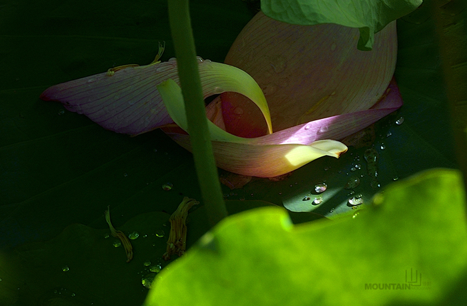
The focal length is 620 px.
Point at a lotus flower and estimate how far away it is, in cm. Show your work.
Location: (286, 79)
Edge pixels: (43, 98), (393, 85)
Size in pixels = sqrt((393 - 43)**2 + (98 - 85)**2) = 350 px
Real size ~ 16.0 cm
Distance = focal length * real size / size in pixels = 620 * 16.0 / 350 = 28.3 cm
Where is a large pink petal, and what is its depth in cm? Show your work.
Location: (141, 93)
Edge pixels: (41, 97), (253, 81)
Size in pixels = sqrt((253 - 41)**2 + (97 - 81)**2) = 213 px
Real size ~ 9.3 cm
Distance = focal length * real size / size in pixels = 620 * 9.3 / 213 = 27.1 cm
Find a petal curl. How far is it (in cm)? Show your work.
Location: (247, 147)
Edge pixels: (163, 99), (337, 157)
Size in pixels = sqrt((337 - 163)**2 + (157 - 99)**2) = 183 px
Real size ~ 7.5 cm
Distance = focal length * real size / size in pixels = 620 * 7.5 / 183 = 25.4 cm
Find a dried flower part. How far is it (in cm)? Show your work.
Location: (179, 228)
Edge pixels: (169, 259), (187, 196)
Size in pixels = sqrt((187 - 169)**2 + (259 - 196)**2) = 66 px
Real size ~ 2.6 cm
Distance = focal length * real size / size in pixels = 620 * 2.6 / 66 = 24.4 cm
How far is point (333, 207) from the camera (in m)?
0.269
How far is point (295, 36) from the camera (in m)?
0.289
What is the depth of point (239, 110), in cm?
29.0
